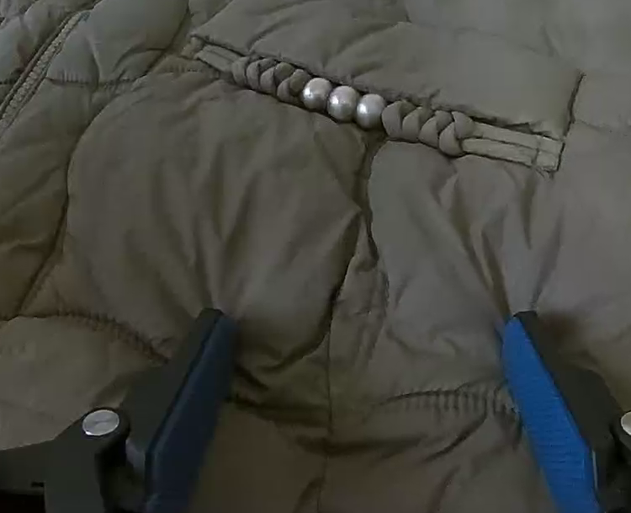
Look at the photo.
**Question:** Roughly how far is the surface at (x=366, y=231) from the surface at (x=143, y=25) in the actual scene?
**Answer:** 0.133 m.

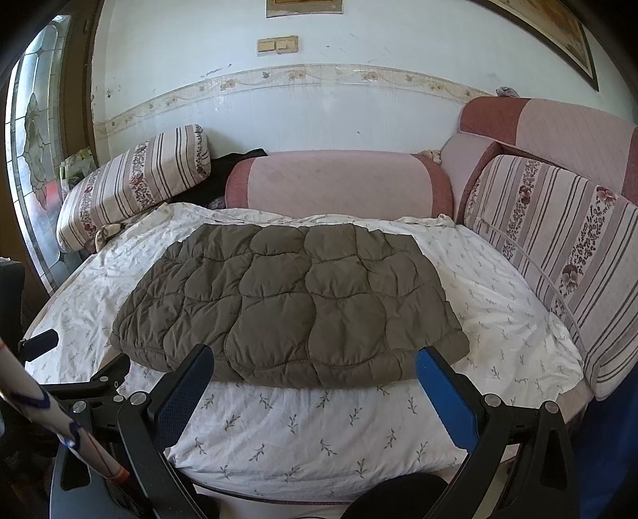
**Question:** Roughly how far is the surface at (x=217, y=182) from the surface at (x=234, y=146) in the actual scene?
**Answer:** 0.244 m.

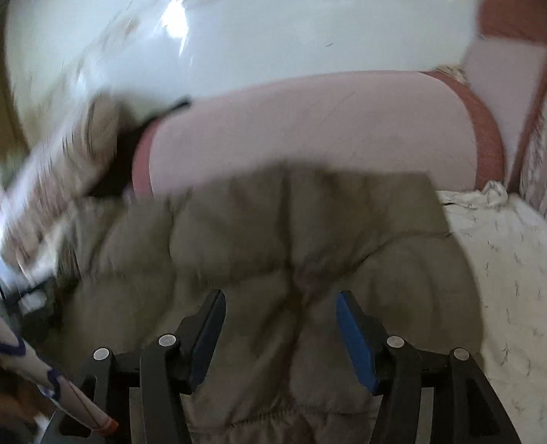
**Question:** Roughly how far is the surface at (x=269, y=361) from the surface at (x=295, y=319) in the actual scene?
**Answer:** 0.036 m.

